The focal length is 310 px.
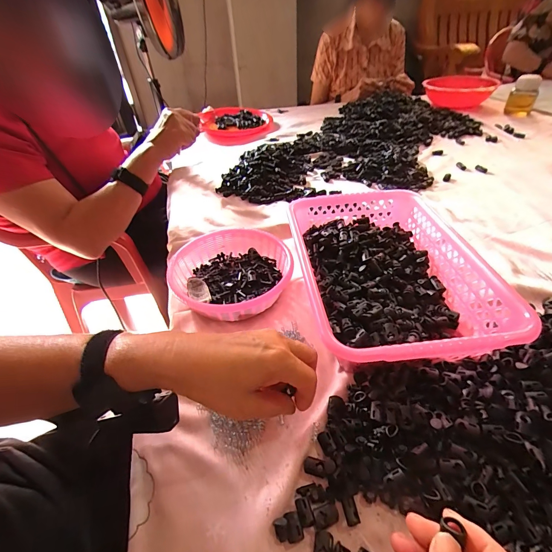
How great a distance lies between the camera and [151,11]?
4.160 feet

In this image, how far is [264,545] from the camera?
0.238m

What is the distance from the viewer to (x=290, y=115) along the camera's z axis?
1127mm

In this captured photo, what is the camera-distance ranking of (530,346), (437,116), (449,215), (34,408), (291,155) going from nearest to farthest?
(34,408) < (530,346) < (449,215) < (291,155) < (437,116)

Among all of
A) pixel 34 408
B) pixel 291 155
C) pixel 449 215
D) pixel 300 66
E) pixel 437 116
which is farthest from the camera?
pixel 300 66

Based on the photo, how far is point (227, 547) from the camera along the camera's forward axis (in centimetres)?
24.2

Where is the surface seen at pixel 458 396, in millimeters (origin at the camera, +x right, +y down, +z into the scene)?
(180, 119, 307)

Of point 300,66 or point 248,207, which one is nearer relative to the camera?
point 248,207

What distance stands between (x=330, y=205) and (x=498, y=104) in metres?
1.032

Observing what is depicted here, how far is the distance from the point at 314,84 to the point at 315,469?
1.469m

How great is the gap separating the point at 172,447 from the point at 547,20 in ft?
6.634

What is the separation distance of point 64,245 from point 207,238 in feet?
0.912

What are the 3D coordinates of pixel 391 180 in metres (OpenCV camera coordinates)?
(0.254, -0.210, 0.684)

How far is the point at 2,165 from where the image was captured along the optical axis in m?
0.486

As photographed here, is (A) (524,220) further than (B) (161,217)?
No

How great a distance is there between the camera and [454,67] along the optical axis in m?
2.161

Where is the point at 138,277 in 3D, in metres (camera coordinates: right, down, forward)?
(-0.325, 0.003, 0.737)

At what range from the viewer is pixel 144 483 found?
289 millimetres

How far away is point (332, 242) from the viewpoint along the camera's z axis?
45.7 centimetres

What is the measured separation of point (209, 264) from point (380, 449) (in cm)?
34.4

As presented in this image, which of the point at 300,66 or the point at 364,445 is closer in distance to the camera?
the point at 364,445

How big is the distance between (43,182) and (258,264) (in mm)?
388

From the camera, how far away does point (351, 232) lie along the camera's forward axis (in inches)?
18.54
